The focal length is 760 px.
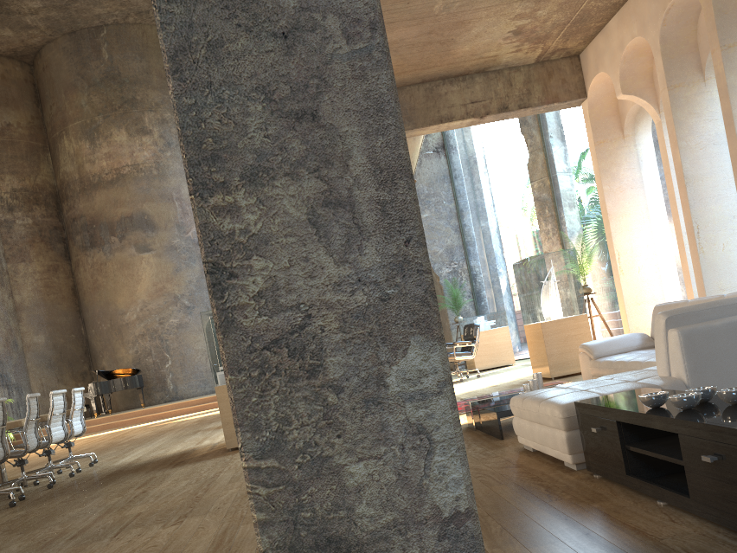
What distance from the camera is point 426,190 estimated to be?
16.1m

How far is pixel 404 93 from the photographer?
9.55m

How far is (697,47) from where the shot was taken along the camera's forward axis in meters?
7.87

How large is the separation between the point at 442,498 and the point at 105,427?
64.1 ft

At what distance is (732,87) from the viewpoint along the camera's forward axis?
6.82 meters

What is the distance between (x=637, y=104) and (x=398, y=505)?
8830 mm

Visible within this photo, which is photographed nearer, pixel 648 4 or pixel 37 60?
pixel 648 4

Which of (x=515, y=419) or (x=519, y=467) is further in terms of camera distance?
(x=515, y=419)

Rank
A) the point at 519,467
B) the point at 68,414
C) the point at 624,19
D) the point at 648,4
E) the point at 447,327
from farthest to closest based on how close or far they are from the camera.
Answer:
the point at 447,327 → the point at 68,414 → the point at 624,19 → the point at 648,4 → the point at 519,467

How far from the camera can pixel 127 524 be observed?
4705mm

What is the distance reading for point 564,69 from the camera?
973 centimetres

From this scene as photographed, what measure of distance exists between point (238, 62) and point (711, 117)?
7.32 meters

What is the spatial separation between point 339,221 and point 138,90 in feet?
76.0

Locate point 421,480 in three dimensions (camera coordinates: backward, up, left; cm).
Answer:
(-149, -41, -11)

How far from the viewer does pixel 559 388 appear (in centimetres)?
463

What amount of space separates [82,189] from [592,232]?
1732 cm

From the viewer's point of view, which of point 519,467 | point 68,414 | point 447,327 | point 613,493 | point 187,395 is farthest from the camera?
point 187,395

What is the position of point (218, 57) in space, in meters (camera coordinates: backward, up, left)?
(-1.55, 0.43, 0.30)

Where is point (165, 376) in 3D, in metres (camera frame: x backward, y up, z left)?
(-22.05, -2.95, 5.98)

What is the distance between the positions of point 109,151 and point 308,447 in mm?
22806

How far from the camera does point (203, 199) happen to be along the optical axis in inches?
59.8

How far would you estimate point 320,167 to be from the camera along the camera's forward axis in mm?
1544
